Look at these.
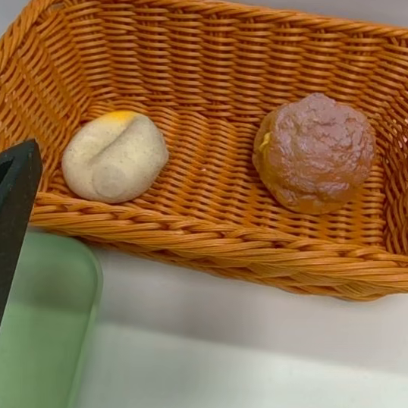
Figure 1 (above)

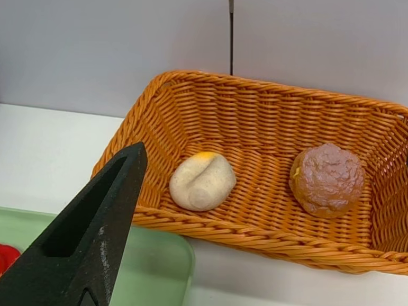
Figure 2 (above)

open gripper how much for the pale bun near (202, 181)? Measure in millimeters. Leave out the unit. 67
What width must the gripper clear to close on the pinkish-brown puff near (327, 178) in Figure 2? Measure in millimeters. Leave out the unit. 73
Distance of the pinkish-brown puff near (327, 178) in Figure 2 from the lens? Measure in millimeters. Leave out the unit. 326
